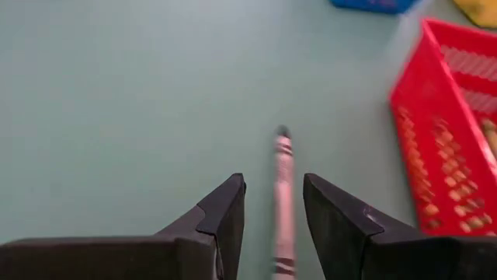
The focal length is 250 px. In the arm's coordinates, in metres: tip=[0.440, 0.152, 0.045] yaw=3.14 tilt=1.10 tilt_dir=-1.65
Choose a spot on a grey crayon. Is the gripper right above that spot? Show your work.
Grey crayon: at (283, 203)
Going straight down, the gripper lands at: (257, 232)
Gap right in the image ≈ 0.015 m
Gap up in the image ≈ 0.017 m
Image right, in the arm's axes = (cos(yaw), sin(yaw)) = (cos(3.14), sin(3.14)) = (-1.000, 0.002)
Image up, in the arm's axes = (-sin(yaw), cos(yaw)) = (-0.002, -1.000)
Move = gap right × image right + gap up × image up = 0.015 × (-1.000, 0.002) + 0.017 × (-0.002, -1.000) = (-0.015, -0.017) m
New position = tip + move = (0.440, 0.152) + (-0.015, -0.017) = (0.425, 0.135) m
Length of the move = √((-0.015)² + (-0.017)²) = 0.023 m
Lined up (within 0.02 m)? 0.023 ≥ 0.02, so no
